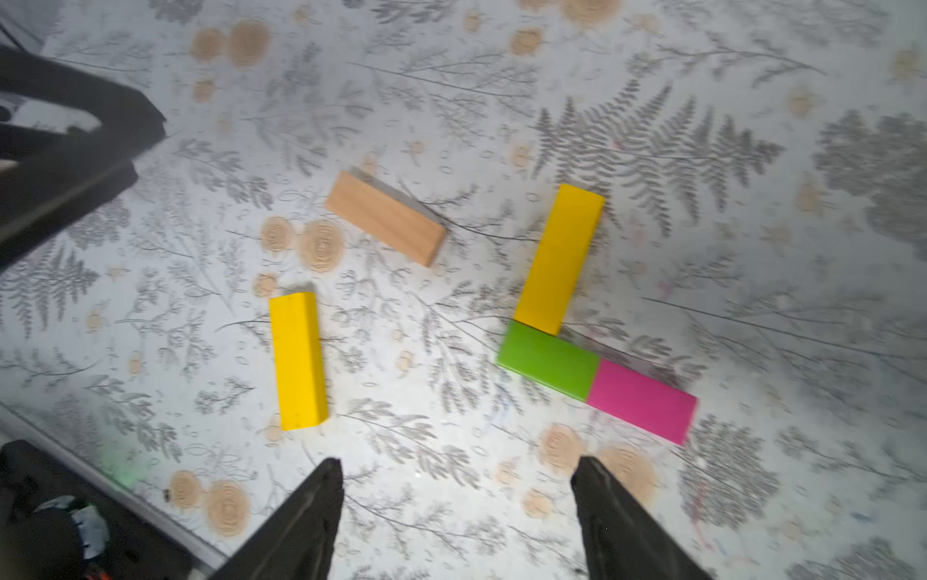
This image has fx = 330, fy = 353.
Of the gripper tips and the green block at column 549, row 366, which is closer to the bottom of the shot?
The gripper tips.
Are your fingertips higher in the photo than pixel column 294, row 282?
No.
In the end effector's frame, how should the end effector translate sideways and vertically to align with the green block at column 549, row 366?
Right: 2.2 inches, then down: 1.8 inches.
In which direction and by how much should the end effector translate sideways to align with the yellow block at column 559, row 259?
Right: 2.5 inches.
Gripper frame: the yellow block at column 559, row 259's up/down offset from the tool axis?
Up: 0.4 inches.
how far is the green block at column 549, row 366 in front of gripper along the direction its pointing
~4.1 inches.
